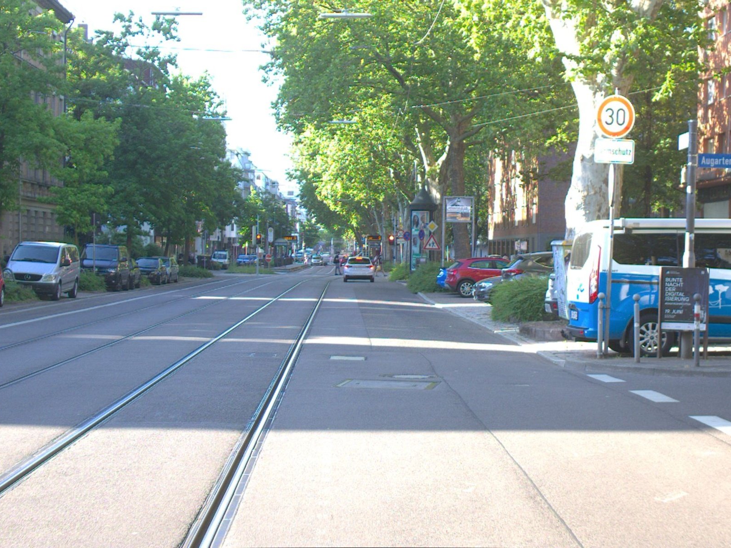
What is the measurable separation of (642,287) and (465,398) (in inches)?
286

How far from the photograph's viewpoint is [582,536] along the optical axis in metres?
8.42

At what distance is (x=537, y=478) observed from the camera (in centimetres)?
1035

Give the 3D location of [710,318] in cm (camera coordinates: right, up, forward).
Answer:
(447, -57, 2031)

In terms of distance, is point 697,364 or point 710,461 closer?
point 710,461

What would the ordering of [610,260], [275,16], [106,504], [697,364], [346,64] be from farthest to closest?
[275,16], [346,64], [610,260], [697,364], [106,504]

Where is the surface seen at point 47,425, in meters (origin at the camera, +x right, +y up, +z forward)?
(-2.76, -1.30, 13.57)

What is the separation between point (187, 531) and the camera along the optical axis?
845 cm

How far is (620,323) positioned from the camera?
22.7 m

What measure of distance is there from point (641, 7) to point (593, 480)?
92.9ft

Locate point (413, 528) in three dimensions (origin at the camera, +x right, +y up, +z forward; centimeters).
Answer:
(26, -139, 863)

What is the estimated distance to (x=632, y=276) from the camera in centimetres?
2302

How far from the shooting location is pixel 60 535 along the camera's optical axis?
8.39 m

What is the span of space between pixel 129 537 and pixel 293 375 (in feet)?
38.1

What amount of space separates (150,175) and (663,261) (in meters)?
57.0

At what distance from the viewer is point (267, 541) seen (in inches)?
326

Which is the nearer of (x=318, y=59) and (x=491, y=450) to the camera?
(x=491, y=450)

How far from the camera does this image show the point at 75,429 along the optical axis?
519 inches

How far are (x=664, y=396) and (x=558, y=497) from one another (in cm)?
731

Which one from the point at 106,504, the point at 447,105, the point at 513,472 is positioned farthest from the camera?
the point at 447,105

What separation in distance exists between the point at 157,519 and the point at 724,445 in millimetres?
5117

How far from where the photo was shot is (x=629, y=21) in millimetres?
34230

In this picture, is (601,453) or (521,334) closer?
(601,453)
